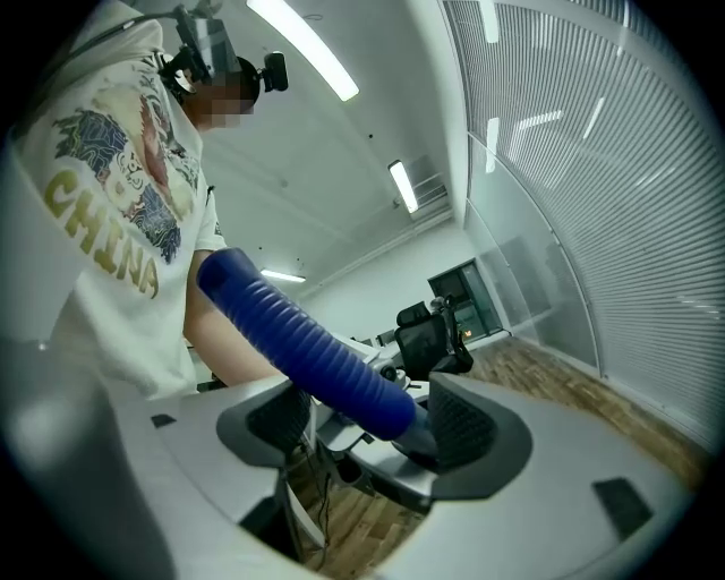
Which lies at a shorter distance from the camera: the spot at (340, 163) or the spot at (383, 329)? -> The spot at (340, 163)
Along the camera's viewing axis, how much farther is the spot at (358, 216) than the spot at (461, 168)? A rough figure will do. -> 6 feet
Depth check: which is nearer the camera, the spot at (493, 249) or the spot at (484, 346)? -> The spot at (493, 249)
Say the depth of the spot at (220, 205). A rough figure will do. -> 7 feet
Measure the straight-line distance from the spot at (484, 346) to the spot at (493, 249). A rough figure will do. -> 7 feet
